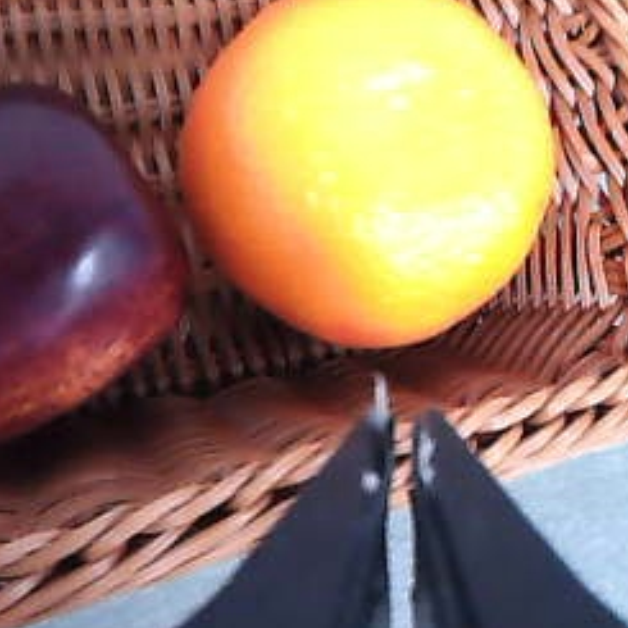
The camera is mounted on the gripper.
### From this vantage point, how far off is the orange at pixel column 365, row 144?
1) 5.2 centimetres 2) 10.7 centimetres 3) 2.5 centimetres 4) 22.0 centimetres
4

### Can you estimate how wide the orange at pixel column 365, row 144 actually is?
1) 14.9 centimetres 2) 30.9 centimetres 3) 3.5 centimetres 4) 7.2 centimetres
4

